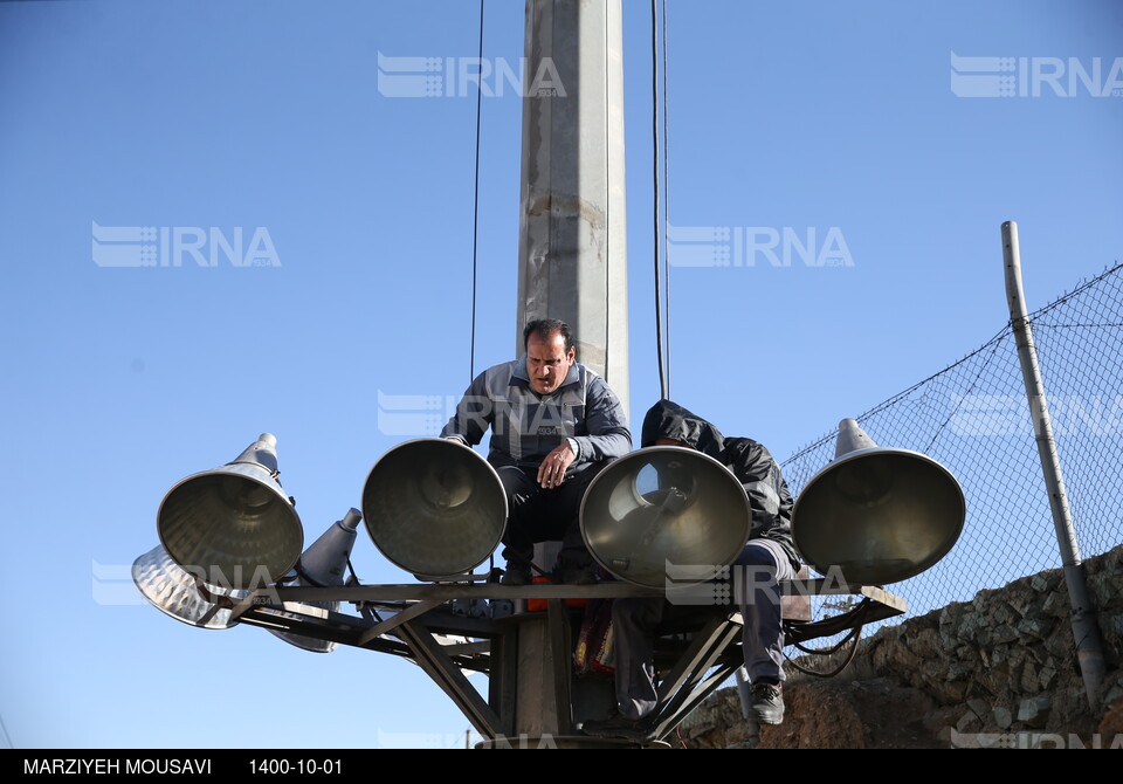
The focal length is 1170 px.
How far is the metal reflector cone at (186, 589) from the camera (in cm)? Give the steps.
Edge pixels: (133, 561), (235, 624)
True size: about 40.1 cm
Apparent size = sqrt((235 - 133)^2 + (624 - 561)^2) = 120 px
Depth = focal length * true size / apparent size = 1170 * 40.1 / 120 = 391.0 cm
